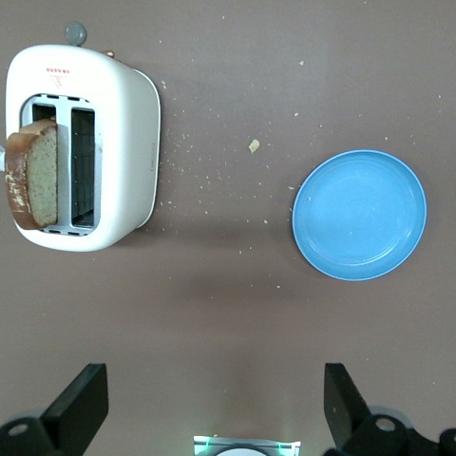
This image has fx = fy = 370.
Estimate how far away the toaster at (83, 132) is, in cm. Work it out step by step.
Physical size ≈ 21.5 cm
Endpoints: (83, 48), (83, 251)
Size in the image = 251 - 48 = 203 px
Distance from the camera = focal length × physical size / size in the image = 370 × 21.5 / 203 = 39.2 cm
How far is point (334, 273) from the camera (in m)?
0.571
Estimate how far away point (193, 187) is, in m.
0.561
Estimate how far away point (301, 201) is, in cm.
55.2
